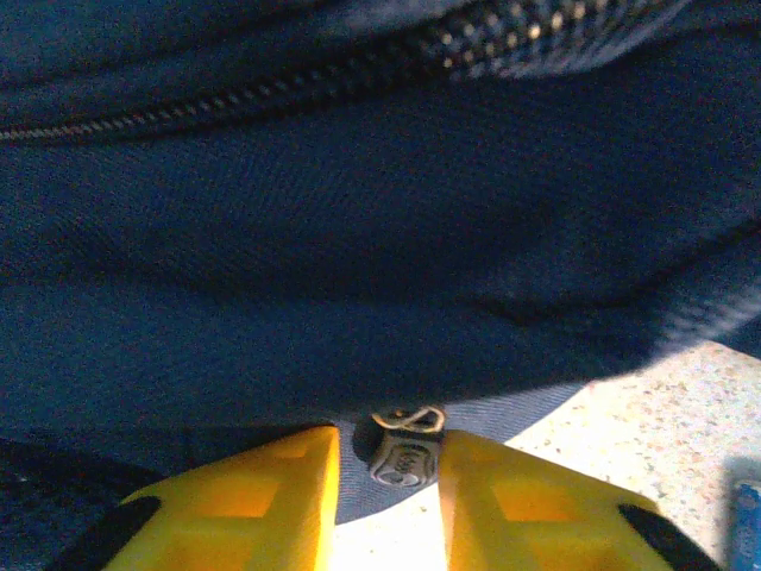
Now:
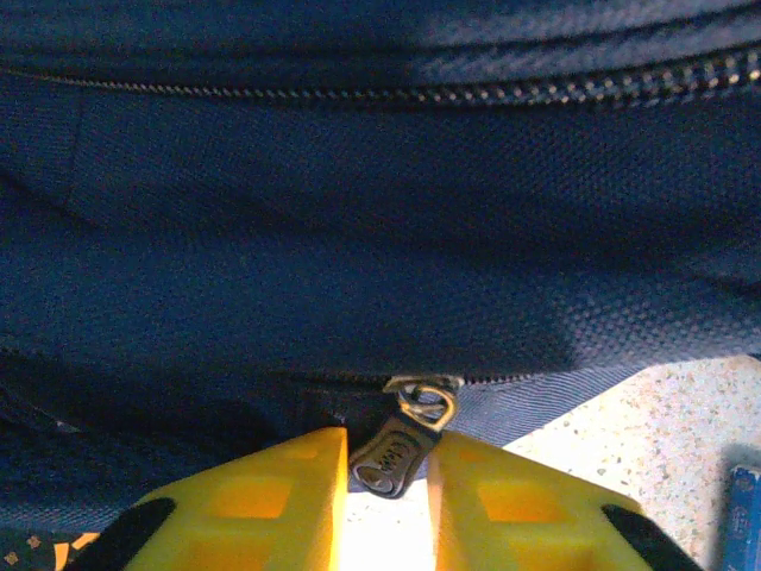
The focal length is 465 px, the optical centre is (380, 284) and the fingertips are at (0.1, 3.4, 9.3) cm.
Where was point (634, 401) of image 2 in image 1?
[621, 415]
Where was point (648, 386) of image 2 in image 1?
[636, 398]
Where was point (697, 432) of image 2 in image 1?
[694, 446]
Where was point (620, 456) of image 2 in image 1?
[608, 474]
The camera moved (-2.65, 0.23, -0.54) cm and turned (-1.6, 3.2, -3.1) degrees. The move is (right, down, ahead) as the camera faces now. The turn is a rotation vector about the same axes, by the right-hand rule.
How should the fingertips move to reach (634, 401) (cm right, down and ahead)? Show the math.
Same point in image 1: (621, 415)
Lens distortion: small
Without the rotation = (621, 415) rotated by (1.6, -3.2, 3.1) degrees = (581, 410)
Disparity in x = 581 - 634 = -53 px
Pixels from centre = 581 - 380 = 201 px
Depth = (focal length · move right - pixels from centre · move ahead) / disparity = (465 · (-2.65) - 201 · (-0.54)) / (-53) = (-1232.25 - (-108.54)) / (-53) = -1123.71 / (-53) = 21.2 cm
Right of the camera ≈ 11.8 cm
Down from the camera ≈ 5.4 cm
Offset = (right, down, depth) - fingertips = (11.8, 5.4, 21.2) - (0.1, 3.4, 9.3) = (11.7, 2.0, 11.9) cm
If I closed now, would that point be between the fingertips? no
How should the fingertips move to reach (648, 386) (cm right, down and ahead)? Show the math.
Same point in image 1: (636, 398)
Lens distortion: small
Without the rotation = (636, 398) rotated by (1.6, -3.2, 3.1) degrees = (596, 394)
Disparity in x = 596 - 648 = -52 px
Pixels from centre = 596 - 380 = 216 px
Depth = (focal length · move right - pixels from centre · move ahead) / disparity = (465 · (-2.65) - 216 · (-0.54)) / (-52) = (-1232.25 - (-116.64)) / (-52) = -1115.61 / (-52) = 21.5 cm
Right of the camera = (x - centre x) · depth / focal length = (648 - 380) · 21.5 / 465 = 12.4 cm
Down from the camera = (y - centre y) · depth / focal length = (386 - 284) · 21.5 / 465 = 4.7 cm
Offset = (right, down, depth) - fingertips = (12.4, 4.7, 21.5) - (0.1, 3.4, 9.3) = (12.3, 1.3, 12.2) cm
If I closed now, would that point be between the fingertips? no
